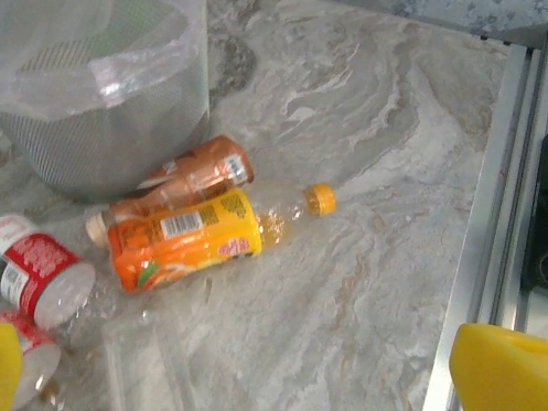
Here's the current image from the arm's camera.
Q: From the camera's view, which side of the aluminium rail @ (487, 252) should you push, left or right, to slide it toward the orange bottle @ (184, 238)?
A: right
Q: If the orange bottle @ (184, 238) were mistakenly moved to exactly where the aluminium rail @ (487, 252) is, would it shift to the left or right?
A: right
